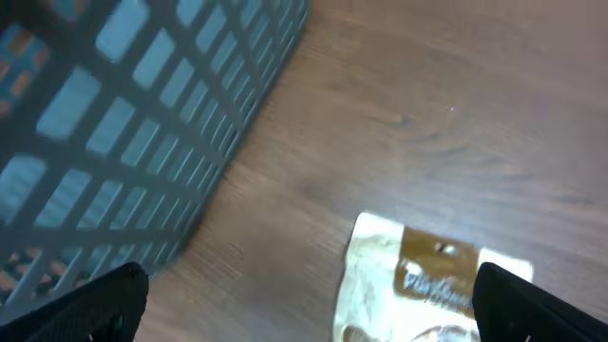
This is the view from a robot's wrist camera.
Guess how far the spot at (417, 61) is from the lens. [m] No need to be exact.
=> 0.33 m.
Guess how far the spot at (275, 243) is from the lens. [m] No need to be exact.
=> 0.30 m.
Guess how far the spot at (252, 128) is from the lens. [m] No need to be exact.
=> 0.33 m.
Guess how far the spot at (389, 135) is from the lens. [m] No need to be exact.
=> 0.32 m.
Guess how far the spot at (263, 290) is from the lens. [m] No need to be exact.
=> 0.29 m.
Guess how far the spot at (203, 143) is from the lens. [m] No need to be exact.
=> 0.22 m.
